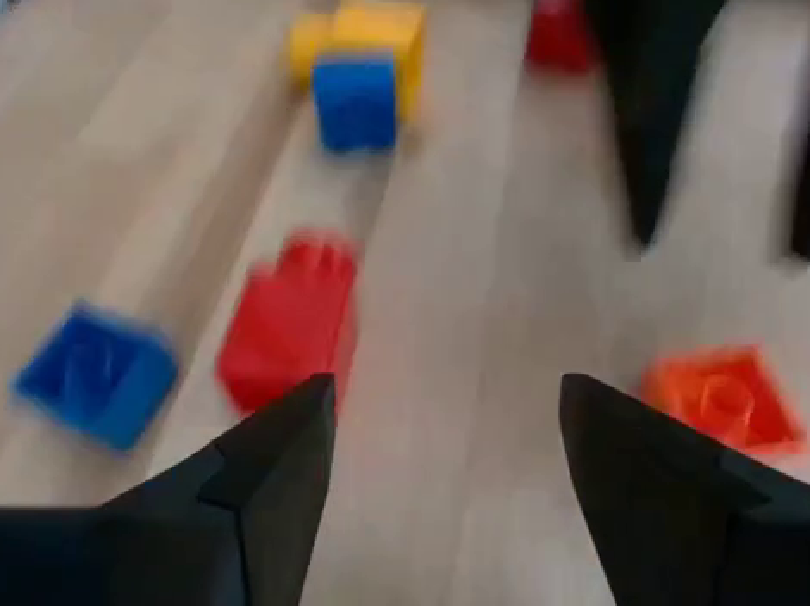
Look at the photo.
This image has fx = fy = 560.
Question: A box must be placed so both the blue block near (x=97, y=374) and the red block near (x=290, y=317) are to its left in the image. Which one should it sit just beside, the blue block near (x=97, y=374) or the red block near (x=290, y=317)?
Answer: The red block.

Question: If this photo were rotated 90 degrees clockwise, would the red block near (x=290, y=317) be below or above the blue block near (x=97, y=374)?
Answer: Below.

